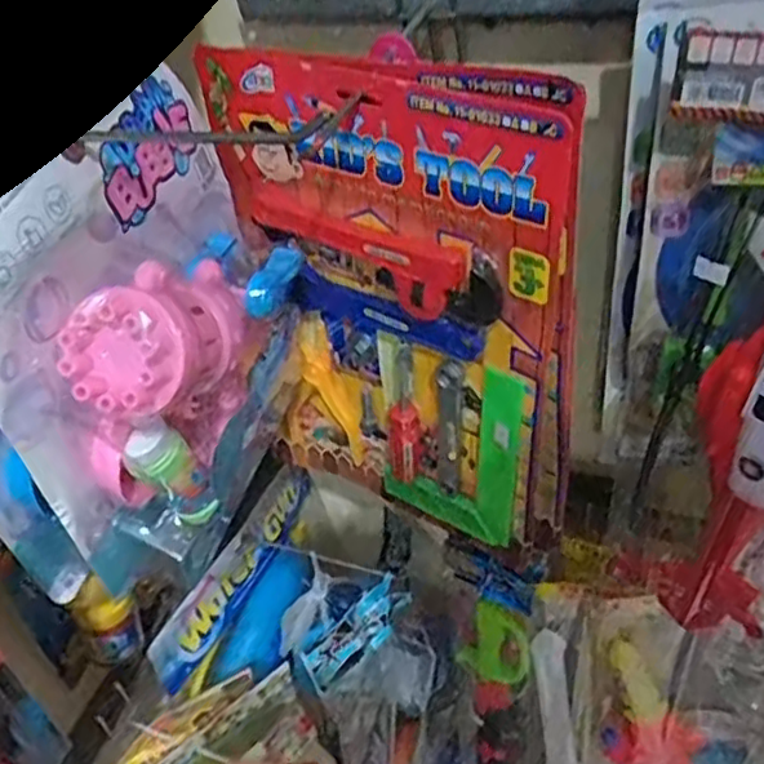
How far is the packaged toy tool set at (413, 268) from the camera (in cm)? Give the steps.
Opposite edges: (401, 47), (401, 502)
Actual span ~ 31.9 cm
Apparent span = 502 - 47 = 455 px
Focal length ~ 780 px
Depth = focal length * actual span / apparent span = 780 * 31.9 / 455 = 54.7 cm
